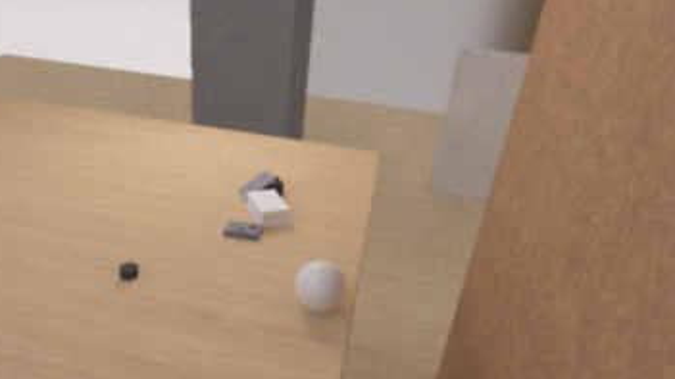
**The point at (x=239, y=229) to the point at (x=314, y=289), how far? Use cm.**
around 24 centimeters

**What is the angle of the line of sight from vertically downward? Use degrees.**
around 67°

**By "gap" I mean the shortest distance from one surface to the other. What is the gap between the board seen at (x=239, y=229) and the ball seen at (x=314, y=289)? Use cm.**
around 15 centimeters

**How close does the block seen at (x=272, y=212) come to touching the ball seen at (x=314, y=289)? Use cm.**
around 19 centimeters

